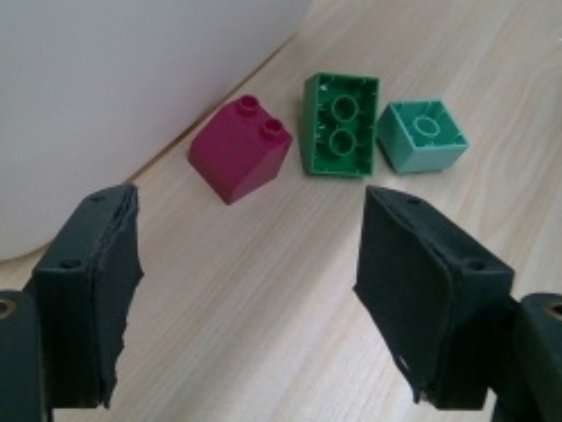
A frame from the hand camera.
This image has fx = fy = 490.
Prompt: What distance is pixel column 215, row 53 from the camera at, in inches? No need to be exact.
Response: 8 in

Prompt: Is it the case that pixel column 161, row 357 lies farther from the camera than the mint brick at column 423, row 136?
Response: no

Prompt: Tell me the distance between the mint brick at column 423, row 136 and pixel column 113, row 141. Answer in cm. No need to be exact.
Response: 15 cm

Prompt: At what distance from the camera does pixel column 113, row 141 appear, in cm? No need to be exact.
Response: 18 cm

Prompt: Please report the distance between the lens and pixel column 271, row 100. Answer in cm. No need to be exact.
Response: 27 cm

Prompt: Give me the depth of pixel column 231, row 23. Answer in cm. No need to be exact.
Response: 20 cm

